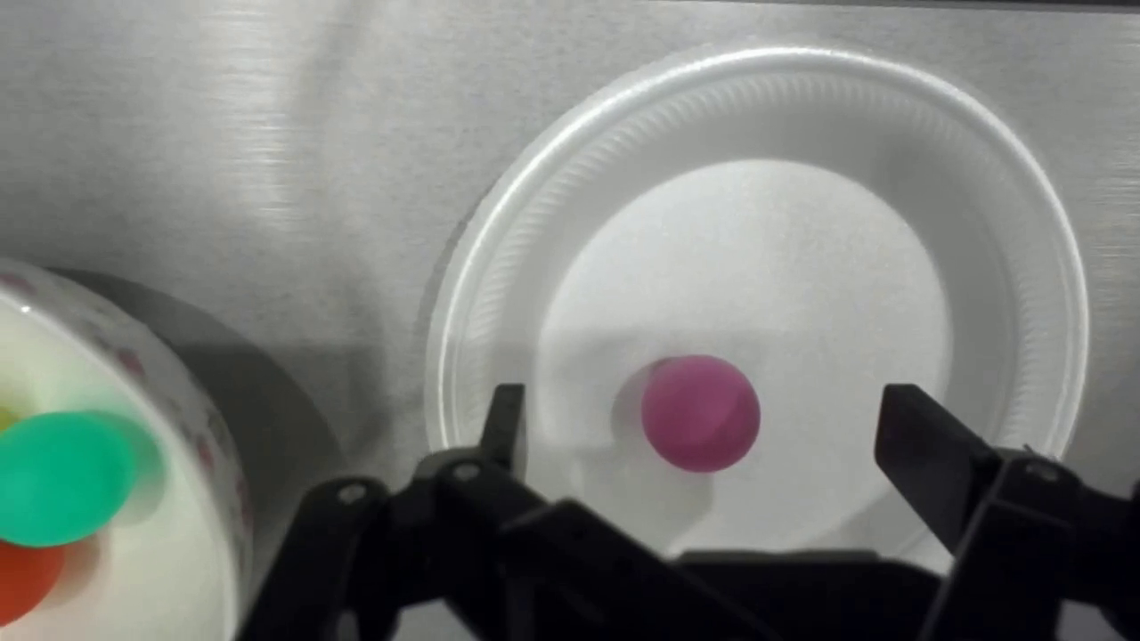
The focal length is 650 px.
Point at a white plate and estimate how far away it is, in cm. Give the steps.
Pixel: (781, 212)
Edge pixels: (443, 284), (1086, 319)
Span in the image = sqrt((1086 - 443)**2 + (319 - 284)**2) = 644 px
True span ~ 22.6 cm
Distance = focal length * true span / span in the image = 650 * 22.6 / 644 = 22.8 cm
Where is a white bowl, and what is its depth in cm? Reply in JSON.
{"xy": [152, 584], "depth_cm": 22.4}
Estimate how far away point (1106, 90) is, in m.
0.229
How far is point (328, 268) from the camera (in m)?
0.221
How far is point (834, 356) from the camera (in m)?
0.245
